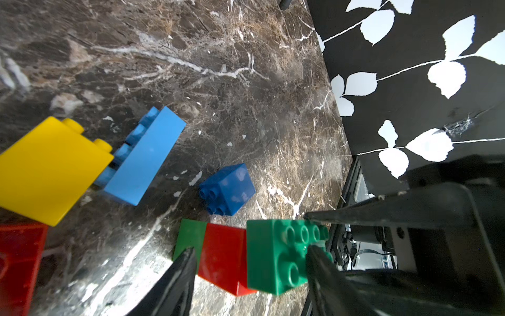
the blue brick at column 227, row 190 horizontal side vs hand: Left
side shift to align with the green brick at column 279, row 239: 1.6 centimeters to the right
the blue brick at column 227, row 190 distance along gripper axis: 6.4 centimeters
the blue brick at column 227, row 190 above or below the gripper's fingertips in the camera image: Above
